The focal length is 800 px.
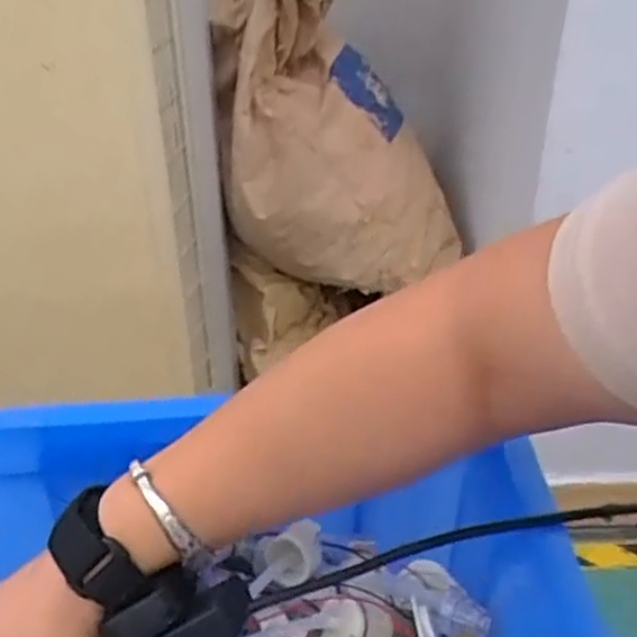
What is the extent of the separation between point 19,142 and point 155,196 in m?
0.19

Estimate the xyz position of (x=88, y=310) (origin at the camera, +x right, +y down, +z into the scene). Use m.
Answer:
(-0.356, -0.012, 1.224)

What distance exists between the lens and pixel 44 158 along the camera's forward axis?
1.02 metres

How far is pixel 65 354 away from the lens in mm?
1285

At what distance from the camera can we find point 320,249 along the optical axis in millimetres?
1174

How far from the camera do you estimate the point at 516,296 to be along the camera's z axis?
1.012ft

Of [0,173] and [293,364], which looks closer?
[293,364]

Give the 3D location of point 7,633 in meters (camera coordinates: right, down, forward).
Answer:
(-0.134, 0.135, 0.334)

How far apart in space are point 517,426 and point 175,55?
0.74m

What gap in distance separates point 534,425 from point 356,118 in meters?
0.85

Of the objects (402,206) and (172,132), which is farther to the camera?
(402,206)

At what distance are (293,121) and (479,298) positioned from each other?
0.83m

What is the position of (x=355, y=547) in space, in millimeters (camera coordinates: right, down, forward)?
(21, 131, 455)

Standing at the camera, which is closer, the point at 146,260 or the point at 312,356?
the point at 312,356

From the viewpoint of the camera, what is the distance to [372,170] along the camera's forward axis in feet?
3.78

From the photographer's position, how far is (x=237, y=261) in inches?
51.15

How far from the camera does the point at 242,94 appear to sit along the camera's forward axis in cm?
107.0

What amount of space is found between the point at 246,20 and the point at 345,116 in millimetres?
181

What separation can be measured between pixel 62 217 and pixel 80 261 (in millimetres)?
81

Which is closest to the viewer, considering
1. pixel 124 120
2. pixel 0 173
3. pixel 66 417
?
pixel 66 417

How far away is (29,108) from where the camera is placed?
959 mm

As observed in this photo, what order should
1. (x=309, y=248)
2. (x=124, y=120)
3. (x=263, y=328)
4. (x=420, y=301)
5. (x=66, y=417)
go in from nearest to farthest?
(x=420, y=301) < (x=66, y=417) < (x=124, y=120) < (x=309, y=248) < (x=263, y=328)

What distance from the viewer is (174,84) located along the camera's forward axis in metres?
0.94
